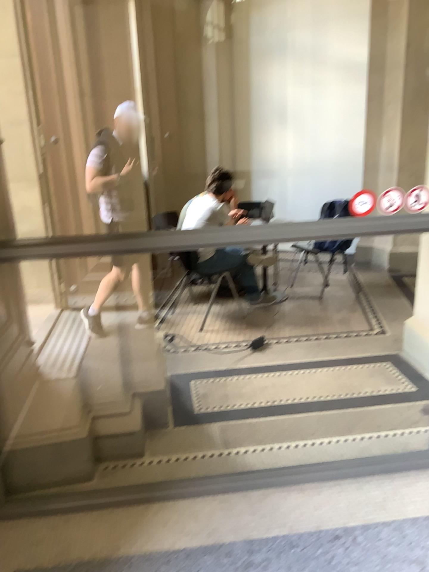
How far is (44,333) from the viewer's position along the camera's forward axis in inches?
80.3

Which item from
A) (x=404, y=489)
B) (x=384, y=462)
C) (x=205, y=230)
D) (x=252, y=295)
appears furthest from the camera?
(x=252, y=295)

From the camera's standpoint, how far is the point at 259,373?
3215 mm

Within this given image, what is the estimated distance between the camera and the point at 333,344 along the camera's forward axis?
3584mm

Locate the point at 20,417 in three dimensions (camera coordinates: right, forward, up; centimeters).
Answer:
(-87, 212, -59)

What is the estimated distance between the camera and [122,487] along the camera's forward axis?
6.98ft

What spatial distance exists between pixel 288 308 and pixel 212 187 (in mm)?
1276

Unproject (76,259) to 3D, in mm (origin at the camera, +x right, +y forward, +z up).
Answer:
(-623, 2131, 112)

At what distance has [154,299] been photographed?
4488 millimetres

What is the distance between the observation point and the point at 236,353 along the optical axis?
11.5ft

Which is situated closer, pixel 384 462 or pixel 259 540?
pixel 259 540

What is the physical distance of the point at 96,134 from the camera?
214 centimetres

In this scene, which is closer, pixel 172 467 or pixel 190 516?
pixel 190 516

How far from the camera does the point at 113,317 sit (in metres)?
2.38

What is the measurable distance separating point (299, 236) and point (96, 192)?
931 millimetres

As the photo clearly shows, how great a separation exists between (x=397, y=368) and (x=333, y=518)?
1.50 meters

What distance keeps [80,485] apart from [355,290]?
330cm

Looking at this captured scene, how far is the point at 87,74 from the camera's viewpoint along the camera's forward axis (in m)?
2.00

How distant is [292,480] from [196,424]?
2.25 feet

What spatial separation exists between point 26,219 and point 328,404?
194 cm

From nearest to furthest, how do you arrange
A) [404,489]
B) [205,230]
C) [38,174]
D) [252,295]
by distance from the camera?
[205,230], [38,174], [404,489], [252,295]

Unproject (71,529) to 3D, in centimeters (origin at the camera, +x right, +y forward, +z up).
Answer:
(-59, 195, -100)

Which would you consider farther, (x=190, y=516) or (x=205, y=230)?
(x=190, y=516)
